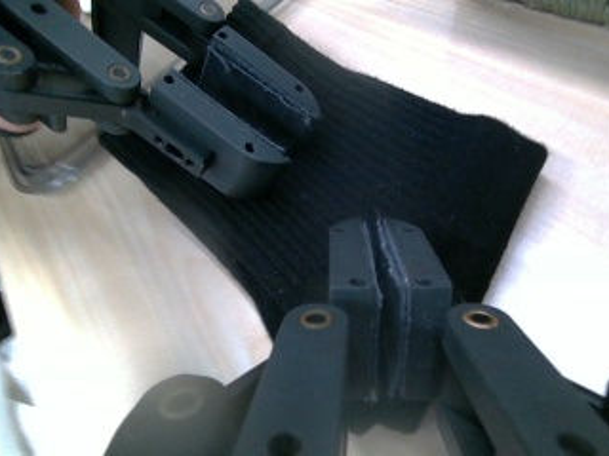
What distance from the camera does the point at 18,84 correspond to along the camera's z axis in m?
0.109

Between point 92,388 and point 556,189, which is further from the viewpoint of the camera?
point 92,388

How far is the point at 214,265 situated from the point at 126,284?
0.125ft

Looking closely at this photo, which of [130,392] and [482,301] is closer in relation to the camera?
[482,301]

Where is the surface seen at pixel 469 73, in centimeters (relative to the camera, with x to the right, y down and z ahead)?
(6.0, -5.7, 14.6)

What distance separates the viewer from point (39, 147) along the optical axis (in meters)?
0.228

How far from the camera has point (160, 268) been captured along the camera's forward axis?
0.522 ft

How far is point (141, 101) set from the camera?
12.2cm

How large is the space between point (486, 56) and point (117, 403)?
176mm

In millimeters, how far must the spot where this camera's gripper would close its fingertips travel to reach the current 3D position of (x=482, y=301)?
32

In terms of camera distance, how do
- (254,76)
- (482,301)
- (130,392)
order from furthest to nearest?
1. (130,392)
2. (254,76)
3. (482,301)

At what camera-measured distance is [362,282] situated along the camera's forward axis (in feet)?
0.253

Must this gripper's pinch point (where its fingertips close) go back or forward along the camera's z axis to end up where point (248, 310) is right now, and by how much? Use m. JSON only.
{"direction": "forward", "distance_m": 0.021}

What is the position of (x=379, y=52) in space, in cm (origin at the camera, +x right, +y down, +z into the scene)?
(3.1, -7.3, 16.9)

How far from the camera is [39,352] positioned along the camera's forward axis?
16.3 cm

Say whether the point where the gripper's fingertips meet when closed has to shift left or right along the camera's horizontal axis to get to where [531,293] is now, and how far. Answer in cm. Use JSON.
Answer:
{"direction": "right", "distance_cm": 4.2}

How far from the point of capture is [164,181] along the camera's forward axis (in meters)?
0.170

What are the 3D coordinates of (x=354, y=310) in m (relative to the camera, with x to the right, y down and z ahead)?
(0.009, 0.015, 0.076)

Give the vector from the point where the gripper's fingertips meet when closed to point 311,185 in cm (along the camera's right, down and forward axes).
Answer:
(-1.5, -2.0, 2.3)

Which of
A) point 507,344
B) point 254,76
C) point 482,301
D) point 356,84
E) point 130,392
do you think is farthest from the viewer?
point 356,84

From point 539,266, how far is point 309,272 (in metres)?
0.062

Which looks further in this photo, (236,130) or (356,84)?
(356,84)

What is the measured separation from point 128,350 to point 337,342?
0.362ft

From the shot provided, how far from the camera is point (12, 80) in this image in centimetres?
10.8

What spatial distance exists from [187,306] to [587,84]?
152mm

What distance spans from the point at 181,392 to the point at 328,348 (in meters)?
0.021

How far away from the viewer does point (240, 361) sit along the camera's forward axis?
0.404 ft
